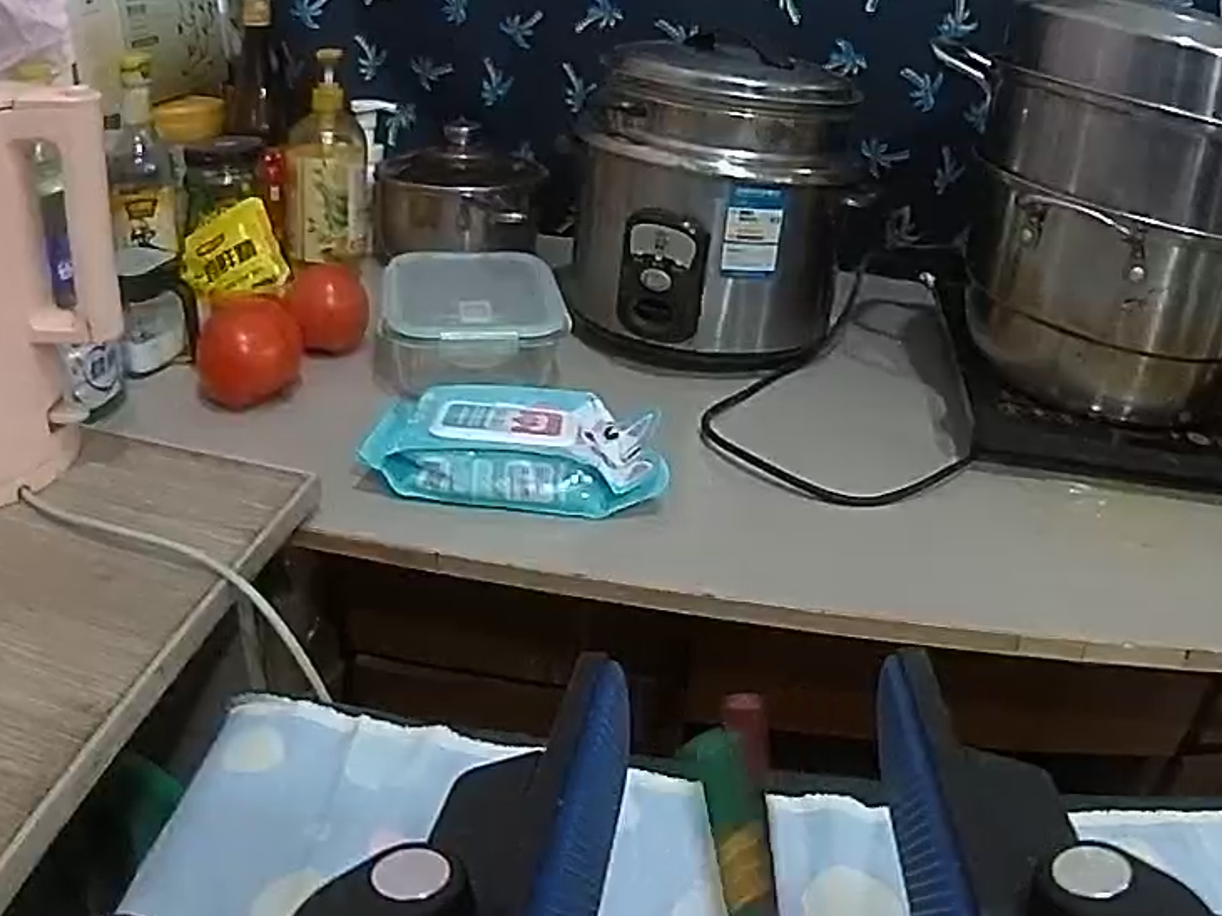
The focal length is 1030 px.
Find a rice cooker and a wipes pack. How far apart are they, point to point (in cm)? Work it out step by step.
Rice cooker: pixel (716, 213), depth ≈ 81.3 cm
Wipes pack: pixel (515, 455), depth ≈ 64.6 cm
Gap across the image ≈ 22.3 cm
Depth gap = 81.3 − 64.6 = 16.7 cm
Distance = √(gap across the image² + depth gap²) = √(22.3² + 16.7²) = 27.9 cm
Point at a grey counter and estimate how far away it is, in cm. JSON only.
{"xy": [916, 530], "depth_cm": 69.3}
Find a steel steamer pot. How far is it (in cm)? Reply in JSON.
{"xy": [1150, 196], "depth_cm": 71.4}
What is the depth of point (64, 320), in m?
0.515
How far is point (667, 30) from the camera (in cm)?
103.7
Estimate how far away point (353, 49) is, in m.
1.084
